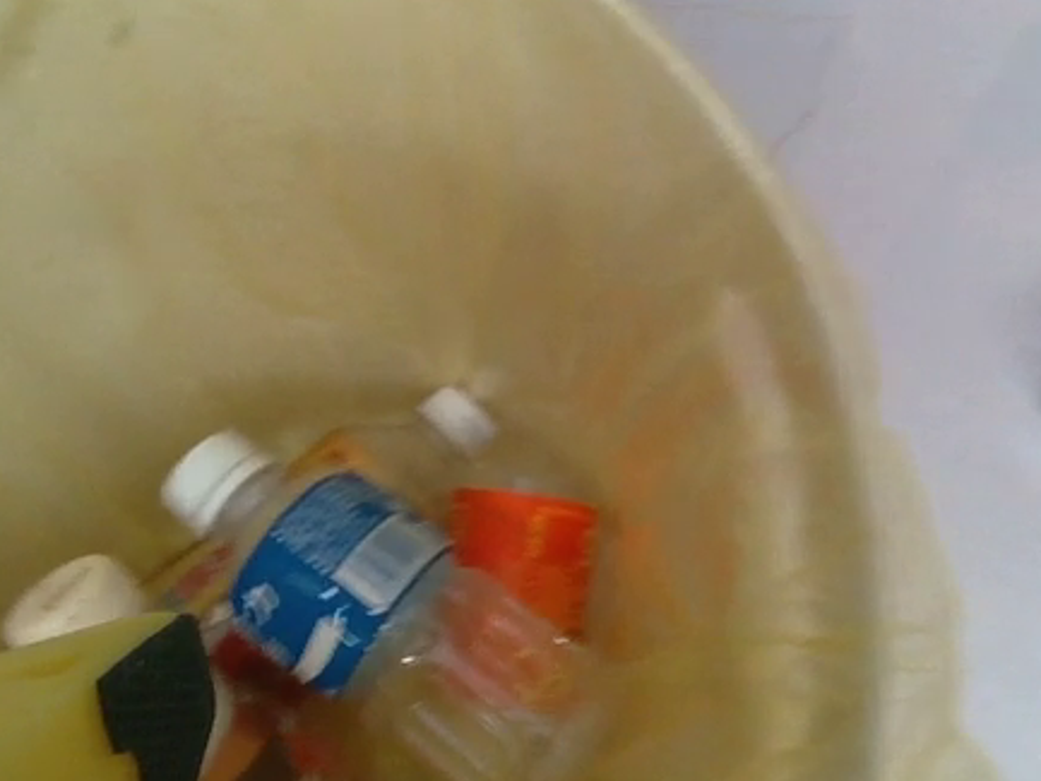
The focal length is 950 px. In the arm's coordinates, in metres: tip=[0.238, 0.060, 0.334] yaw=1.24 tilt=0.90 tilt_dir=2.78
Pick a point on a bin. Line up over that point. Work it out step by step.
Bin: at (241, 130)
Spot straight below the gripper: (603, 736)
Gap right in the picture ≈ -0.091 m
Gap up in the picture ≈ 0.134 m
Picture right, in the arm's axes = (cos(yaw), sin(yaw)) = (cos(1.24), sin(1.24)) = (0.325, 0.946)
Picture up, in the arm's axes = (-sin(yaw), cos(yaw)) = (-0.946, 0.325)
Move = gap right · picture right + gap up · picture up = -0.091 · (0.325, 0.946) + 0.134 · (-0.946, 0.325) = (-0.156, -0.043) m
Target = tip + move = (0.238, 0.060) + (-0.156, -0.043) = (0.082, 0.017) m
Length of the move = √((-0.156)² + (-0.043)²) = 0.162 m
Lined up before moving (within 0.02 m)? 0.162 ≥ 0.02, so no
